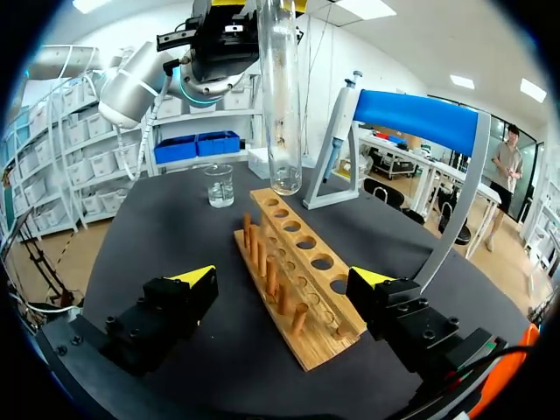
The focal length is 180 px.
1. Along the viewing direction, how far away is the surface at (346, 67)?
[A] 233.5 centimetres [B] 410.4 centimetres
A
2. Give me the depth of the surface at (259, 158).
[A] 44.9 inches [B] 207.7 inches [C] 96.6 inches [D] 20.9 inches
D
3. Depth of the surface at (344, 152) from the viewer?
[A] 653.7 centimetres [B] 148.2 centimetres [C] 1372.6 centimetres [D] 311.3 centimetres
D
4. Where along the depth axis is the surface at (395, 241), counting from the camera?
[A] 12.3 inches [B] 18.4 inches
A
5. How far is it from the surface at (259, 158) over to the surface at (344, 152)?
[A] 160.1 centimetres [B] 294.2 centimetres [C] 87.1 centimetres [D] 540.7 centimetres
B
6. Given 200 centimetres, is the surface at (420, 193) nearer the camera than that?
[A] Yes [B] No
A
